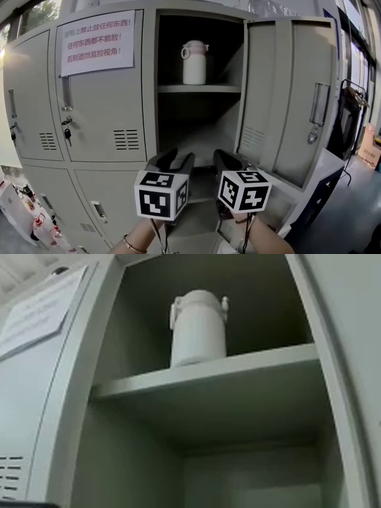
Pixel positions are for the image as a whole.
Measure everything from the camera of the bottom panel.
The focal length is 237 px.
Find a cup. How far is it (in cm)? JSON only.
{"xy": [197, 328], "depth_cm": 27.8}
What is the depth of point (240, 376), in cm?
24.6
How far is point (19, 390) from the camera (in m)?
0.257
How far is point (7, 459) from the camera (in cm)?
21.9
